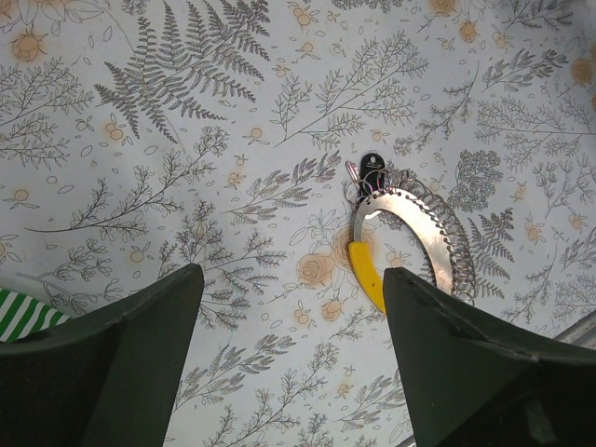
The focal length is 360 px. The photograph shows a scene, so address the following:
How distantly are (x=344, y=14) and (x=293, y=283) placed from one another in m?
0.239

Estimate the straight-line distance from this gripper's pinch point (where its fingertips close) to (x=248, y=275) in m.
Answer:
0.151

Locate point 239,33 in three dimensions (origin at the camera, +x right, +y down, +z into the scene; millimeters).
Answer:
(-49, -159, 294)

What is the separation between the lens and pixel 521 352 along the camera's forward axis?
2.52 inches

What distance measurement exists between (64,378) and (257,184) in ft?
0.794

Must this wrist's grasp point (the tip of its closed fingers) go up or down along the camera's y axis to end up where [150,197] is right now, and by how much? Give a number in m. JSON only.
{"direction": "up", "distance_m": 0.042}

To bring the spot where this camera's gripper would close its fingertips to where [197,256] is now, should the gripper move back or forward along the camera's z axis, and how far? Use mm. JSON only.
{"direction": "forward", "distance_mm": 135}

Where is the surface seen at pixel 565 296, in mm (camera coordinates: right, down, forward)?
(276, 71, 372)

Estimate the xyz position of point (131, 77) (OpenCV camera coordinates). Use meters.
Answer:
(-0.129, -0.115, 0.274)

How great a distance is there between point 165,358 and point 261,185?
20.3 centimetres

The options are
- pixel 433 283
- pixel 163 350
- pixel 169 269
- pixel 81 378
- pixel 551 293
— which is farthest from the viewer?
pixel 551 293

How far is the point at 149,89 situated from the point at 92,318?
0.237m

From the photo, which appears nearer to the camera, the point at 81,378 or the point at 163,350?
the point at 81,378

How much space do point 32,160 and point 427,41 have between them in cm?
34.6

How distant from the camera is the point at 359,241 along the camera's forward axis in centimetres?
31.1

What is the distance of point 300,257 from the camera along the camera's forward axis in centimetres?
30.4

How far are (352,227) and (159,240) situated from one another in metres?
0.158

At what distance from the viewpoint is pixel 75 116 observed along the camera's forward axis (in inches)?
10.41

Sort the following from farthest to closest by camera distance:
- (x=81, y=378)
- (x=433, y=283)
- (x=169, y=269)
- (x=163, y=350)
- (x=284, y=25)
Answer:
(x=433, y=283) > (x=284, y=25) > (x=169, y=269) > (x=163, y=350) > (x=81, y=378)

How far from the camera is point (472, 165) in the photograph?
1.136ft

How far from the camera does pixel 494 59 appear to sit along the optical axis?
354mm

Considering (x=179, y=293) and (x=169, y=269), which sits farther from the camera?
(x=169, y=269)

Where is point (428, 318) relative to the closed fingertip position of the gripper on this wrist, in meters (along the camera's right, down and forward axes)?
(0.040, 0.007, -0.048)

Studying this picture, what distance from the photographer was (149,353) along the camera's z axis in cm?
9.7

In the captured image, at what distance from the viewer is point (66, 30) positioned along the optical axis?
0.865 ft

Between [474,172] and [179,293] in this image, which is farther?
[474,172]

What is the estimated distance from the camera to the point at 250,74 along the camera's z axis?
0.971ft
